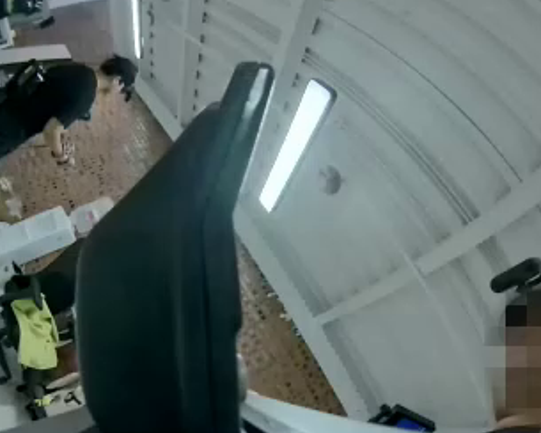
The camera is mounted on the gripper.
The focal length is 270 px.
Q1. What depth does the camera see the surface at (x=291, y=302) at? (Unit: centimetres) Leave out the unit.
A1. 270.5

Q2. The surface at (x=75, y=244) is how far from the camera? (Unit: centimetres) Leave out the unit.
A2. 143.6

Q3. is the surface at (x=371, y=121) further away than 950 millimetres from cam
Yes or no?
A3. yes

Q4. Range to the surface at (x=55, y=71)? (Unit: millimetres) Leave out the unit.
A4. 1024

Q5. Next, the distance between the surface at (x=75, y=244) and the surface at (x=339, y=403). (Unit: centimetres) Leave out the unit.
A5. 276.5

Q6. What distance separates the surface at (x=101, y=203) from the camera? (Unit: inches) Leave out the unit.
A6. 93.2

